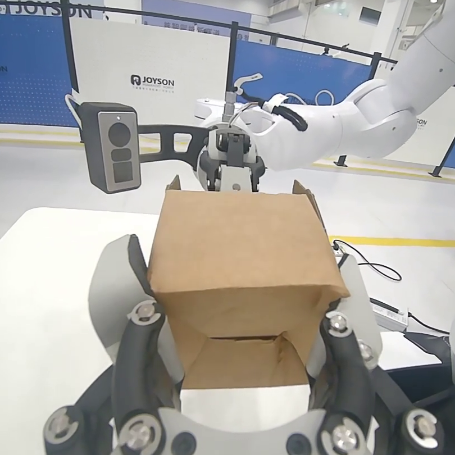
For the brown corrugated cardboard carton @ column 245, row 277, the width is 7.1cm.
